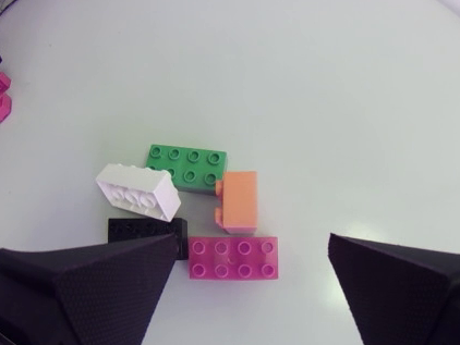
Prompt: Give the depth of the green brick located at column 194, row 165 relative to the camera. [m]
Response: 0.183

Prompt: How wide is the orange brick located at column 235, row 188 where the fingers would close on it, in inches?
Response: 0.7

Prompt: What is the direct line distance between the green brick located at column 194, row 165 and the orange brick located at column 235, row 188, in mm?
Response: 62

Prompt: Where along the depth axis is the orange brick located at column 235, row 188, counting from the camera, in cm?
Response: 13.5

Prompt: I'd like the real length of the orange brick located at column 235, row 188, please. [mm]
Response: 33

